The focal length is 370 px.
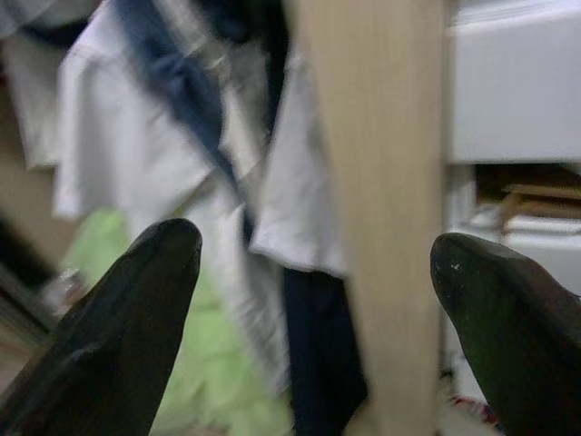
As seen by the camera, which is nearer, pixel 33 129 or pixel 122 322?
pixel 122 322

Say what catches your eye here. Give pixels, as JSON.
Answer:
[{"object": "wooden panel", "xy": [381, 182]}]

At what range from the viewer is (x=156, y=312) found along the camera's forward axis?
0.074 m

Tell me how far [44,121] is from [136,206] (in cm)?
22.7

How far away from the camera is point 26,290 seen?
0.836 m

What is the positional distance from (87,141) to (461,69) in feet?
1.219

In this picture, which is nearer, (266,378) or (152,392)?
(152,392)

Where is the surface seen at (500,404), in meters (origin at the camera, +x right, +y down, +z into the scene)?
(0.042, 0.037, 0.074)

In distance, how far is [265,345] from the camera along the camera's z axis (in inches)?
18.59

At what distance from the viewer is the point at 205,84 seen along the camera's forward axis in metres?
0.390

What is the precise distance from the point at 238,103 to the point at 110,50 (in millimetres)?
140

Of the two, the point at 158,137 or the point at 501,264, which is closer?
the point at 501,264

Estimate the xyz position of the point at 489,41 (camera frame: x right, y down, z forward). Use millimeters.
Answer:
(178, -160, 333)

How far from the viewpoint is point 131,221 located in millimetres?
414

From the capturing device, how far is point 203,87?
38.8cm

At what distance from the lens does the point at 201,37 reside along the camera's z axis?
391mm

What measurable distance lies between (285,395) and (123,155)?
38.2 centimetres

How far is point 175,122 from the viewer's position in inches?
14.29
